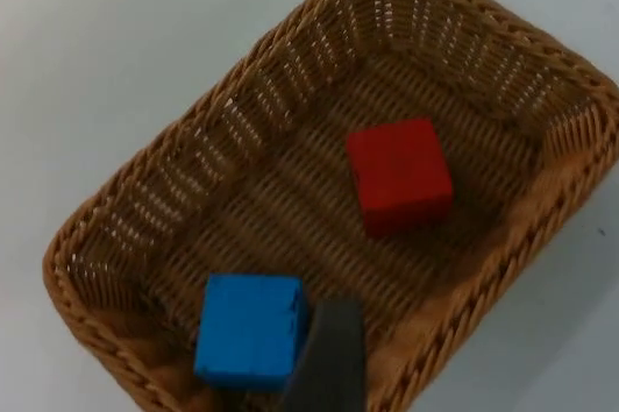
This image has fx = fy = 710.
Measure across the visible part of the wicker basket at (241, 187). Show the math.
True size ~ 19.4 cm
Edges: (221, 79), (464, 338)
Size in the image = sqrt((464 - 221)**2 + (338 - 79)**2) = 355 px
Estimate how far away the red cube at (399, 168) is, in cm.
40.9
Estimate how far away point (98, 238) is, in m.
0.392
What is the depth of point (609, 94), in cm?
38.3
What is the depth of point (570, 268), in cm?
41.1
